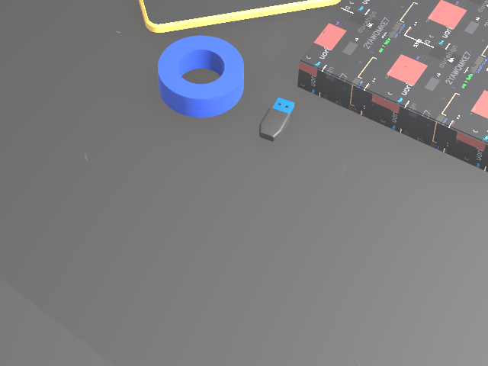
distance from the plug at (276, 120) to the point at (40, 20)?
About 19.3 cm
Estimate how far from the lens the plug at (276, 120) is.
About 91.3 cm
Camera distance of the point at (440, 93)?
About 90.6 cm
